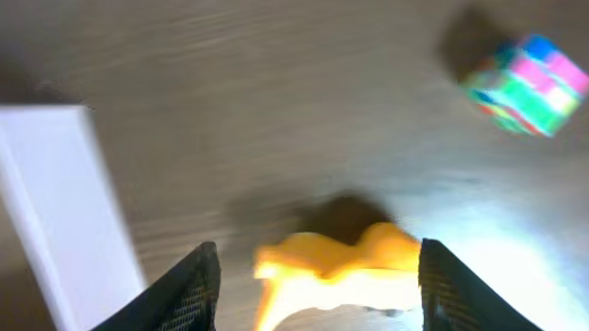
1. Do we move right or left to line up with the cube at (528, 87)? Reply in plain English.
right
2. What is the projected distance from the fingertips to the yellow toy at (319, 273) along the approach direction? Reply in plain English.
Roughly 14 centimeters ahead of the tips.
3. In this picture, how far from the camera is the cube at (528, 87)? Reply in plain English.
I'd estimate 28 centimeters.
4. Across and up/down, how far is the yellow toy at (319, 273) from where the TCP is pointing? Reply in plain English.
Adjust 1 centimeter to the right and 15 centimeters down.
